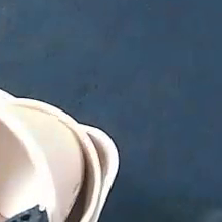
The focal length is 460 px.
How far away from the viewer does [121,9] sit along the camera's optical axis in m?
0.46

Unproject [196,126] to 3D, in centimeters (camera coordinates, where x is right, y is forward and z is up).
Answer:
(7.7, 42.4, -1.4)

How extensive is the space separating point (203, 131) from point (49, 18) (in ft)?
0.58

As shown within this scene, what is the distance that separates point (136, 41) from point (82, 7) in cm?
6.1

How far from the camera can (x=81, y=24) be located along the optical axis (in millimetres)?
444

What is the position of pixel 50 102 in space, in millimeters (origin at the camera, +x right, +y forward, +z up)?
(-53, 403, 7)

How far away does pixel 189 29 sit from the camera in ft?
1.53

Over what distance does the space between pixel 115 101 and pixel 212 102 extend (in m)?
0.09

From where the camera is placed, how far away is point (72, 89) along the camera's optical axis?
16.27 inches

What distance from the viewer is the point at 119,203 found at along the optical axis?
377mm

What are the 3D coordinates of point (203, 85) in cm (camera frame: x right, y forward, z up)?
(8.6, 44.4, 2.3)

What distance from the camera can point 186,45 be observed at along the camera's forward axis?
45.8 cm

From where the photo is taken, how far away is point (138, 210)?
1.242 feet

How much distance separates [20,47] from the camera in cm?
42.0

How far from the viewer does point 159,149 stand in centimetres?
40.7
